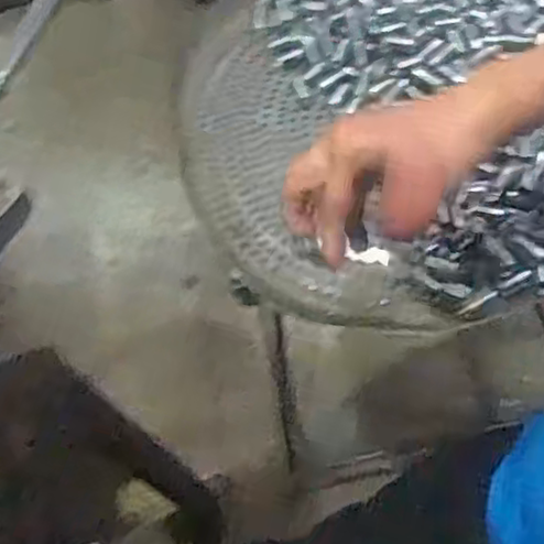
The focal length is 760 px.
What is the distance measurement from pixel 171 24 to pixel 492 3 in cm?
122.8

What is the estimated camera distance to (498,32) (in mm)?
632

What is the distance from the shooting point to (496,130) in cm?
38.2

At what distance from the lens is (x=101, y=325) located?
146.0 cm

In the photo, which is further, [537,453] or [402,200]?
[537,453]

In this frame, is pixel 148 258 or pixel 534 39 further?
pixel 148 258

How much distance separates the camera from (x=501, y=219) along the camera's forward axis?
22.15 inches

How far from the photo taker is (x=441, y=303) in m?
0.575

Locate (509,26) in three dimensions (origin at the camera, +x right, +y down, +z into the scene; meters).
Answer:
(0.212, -0.218, 0.639)

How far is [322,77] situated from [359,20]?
63 mm

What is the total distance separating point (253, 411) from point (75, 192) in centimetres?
52.3

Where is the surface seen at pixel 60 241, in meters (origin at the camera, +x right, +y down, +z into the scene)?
(-0.390, -0.062, 1.445)

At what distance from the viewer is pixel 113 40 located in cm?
166.6

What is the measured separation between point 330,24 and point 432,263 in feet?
0.840

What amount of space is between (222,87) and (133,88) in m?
0.960

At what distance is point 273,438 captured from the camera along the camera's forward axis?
130.3 cm

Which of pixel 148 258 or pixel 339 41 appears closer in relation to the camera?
pixel 339 41

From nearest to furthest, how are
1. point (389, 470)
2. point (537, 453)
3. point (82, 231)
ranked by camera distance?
point (537, 453) < point (389, 470) < point (82, 231)

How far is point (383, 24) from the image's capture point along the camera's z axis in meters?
0.656

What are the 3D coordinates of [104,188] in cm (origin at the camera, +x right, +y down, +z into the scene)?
(-31.8, -16.3, 146.6)

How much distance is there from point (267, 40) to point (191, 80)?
0.267ft

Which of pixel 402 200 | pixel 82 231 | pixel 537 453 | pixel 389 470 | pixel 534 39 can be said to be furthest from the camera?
pixel 82 231

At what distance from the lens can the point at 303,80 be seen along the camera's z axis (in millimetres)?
680
